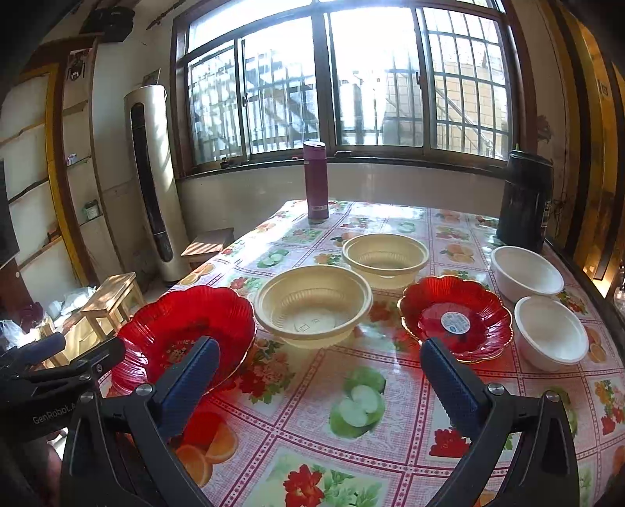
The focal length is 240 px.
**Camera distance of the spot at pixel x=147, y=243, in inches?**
69.8 inches

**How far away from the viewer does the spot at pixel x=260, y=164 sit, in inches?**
59.1 inches

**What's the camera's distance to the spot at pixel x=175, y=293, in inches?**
12.1 inches

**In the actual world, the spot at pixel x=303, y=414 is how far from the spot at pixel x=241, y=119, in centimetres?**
184.6 centimetres

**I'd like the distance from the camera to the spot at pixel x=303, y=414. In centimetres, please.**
19.8 centimetres

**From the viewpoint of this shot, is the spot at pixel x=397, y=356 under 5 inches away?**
No

